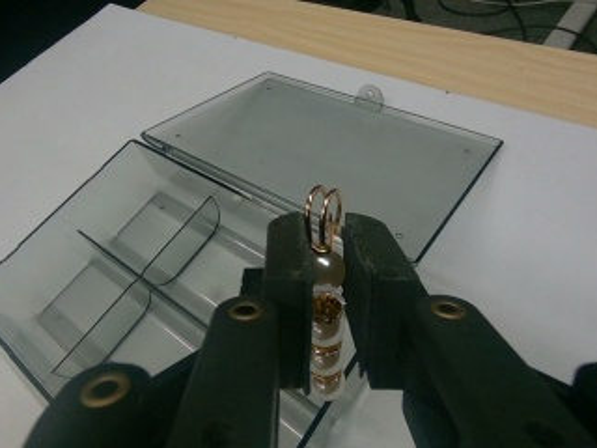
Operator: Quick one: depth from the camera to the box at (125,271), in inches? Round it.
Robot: 9 inches
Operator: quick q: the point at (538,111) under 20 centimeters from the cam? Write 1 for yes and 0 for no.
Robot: 0
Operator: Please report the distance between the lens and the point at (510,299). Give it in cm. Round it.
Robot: 19 centimeters
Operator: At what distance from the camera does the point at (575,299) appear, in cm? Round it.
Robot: 19 centimeters
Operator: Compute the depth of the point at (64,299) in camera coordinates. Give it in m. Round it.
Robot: 0.24 meters
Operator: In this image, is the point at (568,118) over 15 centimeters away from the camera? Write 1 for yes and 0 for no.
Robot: 1
